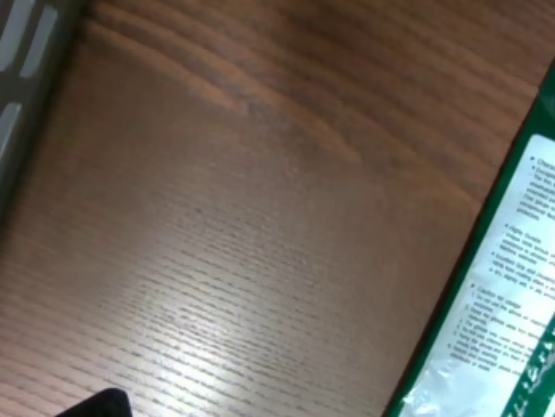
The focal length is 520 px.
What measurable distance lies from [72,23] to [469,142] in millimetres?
185

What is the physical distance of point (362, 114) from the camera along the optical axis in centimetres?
24.5

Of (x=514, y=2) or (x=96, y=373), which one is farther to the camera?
(x=96, y=373)

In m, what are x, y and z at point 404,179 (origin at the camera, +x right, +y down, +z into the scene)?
(0.062, -0.014, 0.247)

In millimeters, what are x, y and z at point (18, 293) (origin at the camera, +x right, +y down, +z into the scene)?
(-119, 40, 261)

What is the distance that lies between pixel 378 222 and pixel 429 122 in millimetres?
54

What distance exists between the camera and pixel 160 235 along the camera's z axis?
25.5 centimetres

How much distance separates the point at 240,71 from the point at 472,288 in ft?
0.495

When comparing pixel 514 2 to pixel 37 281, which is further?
pixel 37 281

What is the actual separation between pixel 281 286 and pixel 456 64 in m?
0.136

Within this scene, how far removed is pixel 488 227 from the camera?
23.9 cm

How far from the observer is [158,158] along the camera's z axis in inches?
9.93

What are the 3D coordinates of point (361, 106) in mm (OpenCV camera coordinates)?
(40, -48, 245)

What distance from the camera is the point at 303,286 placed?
0.832 ft

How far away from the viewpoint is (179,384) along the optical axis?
26.1 cm

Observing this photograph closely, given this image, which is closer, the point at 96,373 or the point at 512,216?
the point at 512,216

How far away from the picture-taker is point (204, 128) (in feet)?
0.820

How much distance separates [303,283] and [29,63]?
14.3cm

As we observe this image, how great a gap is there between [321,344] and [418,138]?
4.41 inches

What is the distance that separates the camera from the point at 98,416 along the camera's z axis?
89mm

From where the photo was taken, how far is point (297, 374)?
0.845 feet
